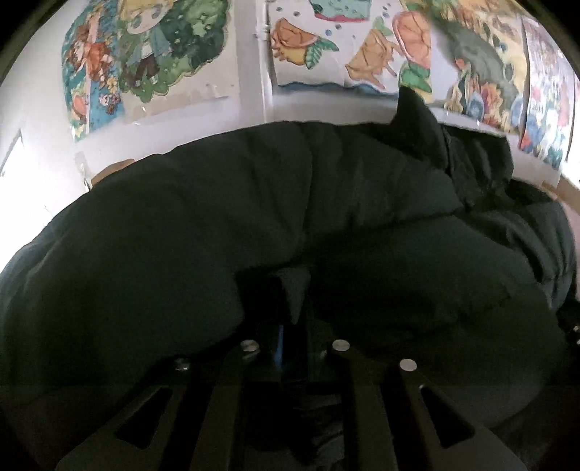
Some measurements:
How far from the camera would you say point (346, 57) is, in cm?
23.1 centimetres
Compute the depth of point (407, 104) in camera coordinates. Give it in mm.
207 millimetres
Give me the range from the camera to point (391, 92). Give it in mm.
262 millimetres
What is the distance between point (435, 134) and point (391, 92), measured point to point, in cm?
11.9 centimetres
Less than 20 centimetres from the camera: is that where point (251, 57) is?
no
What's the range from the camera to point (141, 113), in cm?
29.9 centimetres
